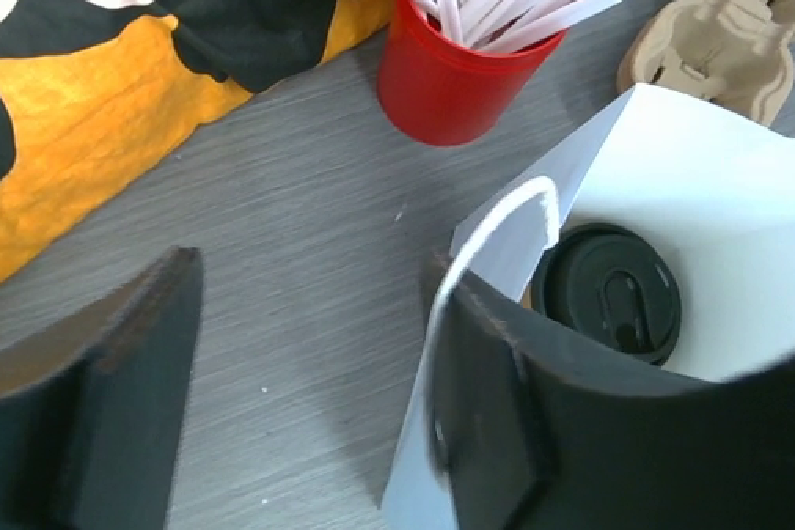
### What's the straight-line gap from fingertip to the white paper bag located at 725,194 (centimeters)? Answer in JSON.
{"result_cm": 20.5}

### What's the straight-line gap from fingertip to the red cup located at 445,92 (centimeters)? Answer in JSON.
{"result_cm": 27.2}

